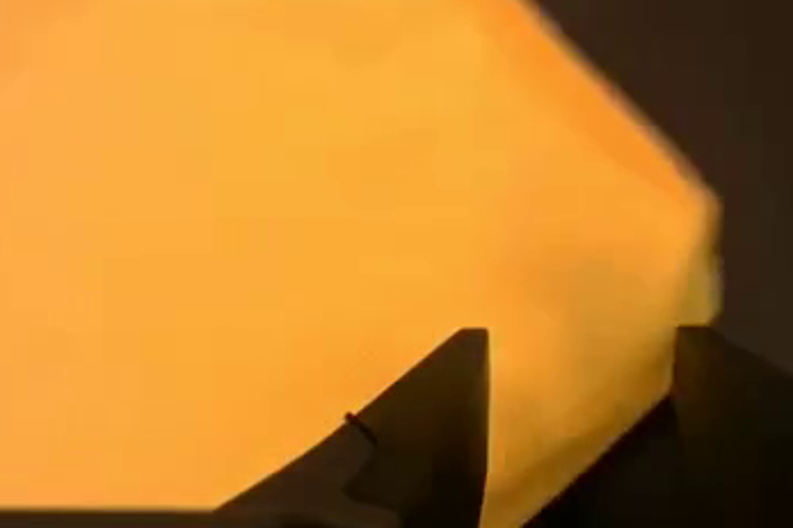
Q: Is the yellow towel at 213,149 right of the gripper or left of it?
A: For the yellow towel at 213,149, it's left.
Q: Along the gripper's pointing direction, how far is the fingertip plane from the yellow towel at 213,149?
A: 6.5 cm forward.
